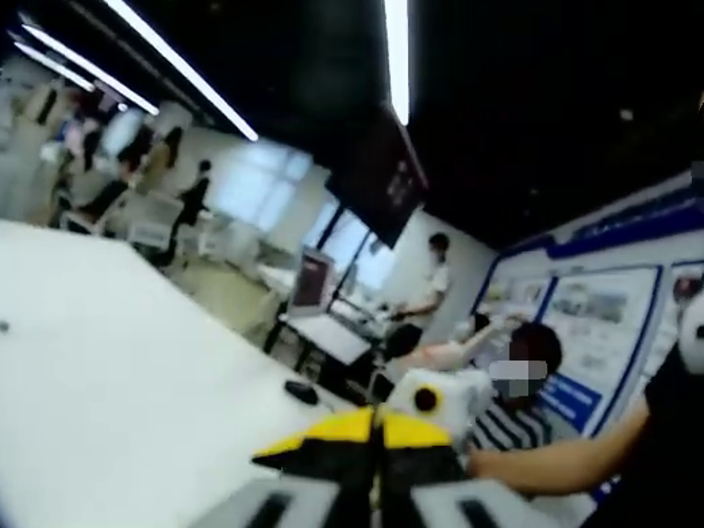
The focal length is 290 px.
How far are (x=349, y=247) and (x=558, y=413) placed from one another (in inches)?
149.95

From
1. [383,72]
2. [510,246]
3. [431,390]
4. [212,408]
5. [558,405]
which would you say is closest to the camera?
[431,390]

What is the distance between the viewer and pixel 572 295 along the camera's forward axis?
1.667 meters

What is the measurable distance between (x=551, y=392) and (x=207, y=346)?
1.841m

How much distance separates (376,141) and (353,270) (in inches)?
49.32

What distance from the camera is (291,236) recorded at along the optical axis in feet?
15.442

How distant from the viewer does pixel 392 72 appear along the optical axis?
5.829 feet

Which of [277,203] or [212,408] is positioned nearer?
[212,408]

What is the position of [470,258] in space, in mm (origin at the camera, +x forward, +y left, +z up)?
(4201, -1873, 97)

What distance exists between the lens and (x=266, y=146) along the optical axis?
4.916 meters

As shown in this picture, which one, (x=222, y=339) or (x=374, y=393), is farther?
(x=374, y=393)

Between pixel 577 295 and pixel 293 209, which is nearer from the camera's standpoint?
pixel 577 295

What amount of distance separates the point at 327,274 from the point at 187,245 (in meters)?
2.410

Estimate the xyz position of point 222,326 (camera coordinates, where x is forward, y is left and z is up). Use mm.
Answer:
(805, 409, -187)

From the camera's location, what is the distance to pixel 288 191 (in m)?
4.805

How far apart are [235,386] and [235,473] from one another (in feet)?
0.822

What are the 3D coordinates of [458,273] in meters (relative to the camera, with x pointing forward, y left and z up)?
(4.156, -1.644, -0.139)

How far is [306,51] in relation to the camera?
2.504 m

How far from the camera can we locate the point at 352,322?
1841 mm

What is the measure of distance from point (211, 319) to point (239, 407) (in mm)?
401

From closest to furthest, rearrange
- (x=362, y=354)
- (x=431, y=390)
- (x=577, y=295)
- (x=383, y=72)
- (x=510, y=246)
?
1. (x=431, y=390)
2. (x=362, y=354)
3. (x=577, y=295)
4. (x=383, y=72)
5. (x=510, y=246)

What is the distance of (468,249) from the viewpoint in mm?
4252

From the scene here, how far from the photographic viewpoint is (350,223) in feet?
15.248
